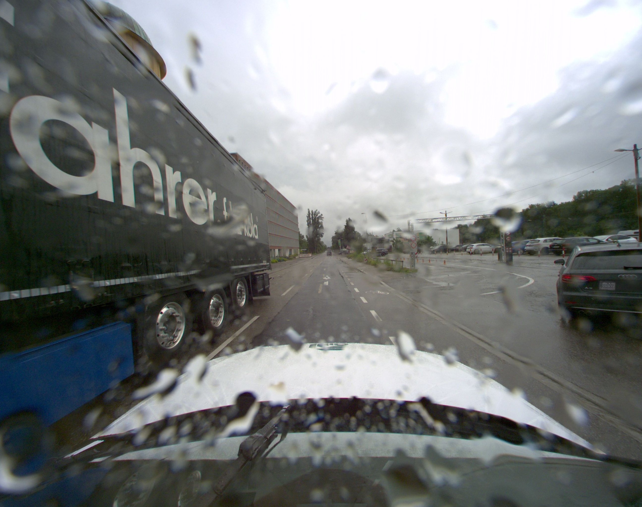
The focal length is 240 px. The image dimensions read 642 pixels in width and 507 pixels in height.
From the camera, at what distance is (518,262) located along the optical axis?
16.6m

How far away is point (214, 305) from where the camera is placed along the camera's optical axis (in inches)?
178

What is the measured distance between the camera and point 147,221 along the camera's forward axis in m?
2.80

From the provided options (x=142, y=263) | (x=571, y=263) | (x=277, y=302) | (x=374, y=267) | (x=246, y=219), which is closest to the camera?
(x=142, y=263)

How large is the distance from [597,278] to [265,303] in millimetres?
7107

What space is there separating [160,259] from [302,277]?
11.9m

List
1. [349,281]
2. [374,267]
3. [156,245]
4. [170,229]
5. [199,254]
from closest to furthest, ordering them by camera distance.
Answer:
1. [156,245]
2. [170,229]
3. [199,254]
4. [349,281]
5. [374,267]

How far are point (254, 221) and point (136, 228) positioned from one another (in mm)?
4714

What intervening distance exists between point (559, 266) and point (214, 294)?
631 centimetres

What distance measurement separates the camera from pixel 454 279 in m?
11.2

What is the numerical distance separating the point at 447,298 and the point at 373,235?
2817 centimetres

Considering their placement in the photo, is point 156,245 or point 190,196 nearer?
point 156,245

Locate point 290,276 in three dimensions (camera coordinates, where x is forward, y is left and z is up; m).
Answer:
(15.54, 2.26, -1.59)

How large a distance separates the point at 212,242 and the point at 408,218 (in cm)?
1540

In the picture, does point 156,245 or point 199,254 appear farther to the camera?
point 199,254

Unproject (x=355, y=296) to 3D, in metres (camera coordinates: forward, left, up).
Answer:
(8.23, -1.03, -1.49)

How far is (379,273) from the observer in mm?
15965

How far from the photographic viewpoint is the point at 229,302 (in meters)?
5.12

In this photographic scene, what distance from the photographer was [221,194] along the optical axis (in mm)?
4949

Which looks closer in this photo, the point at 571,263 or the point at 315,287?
the point at 571,263

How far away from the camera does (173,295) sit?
120 inches

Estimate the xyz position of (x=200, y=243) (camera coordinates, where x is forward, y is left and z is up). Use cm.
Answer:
(368, 192, 13)

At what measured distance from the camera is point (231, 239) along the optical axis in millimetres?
4814
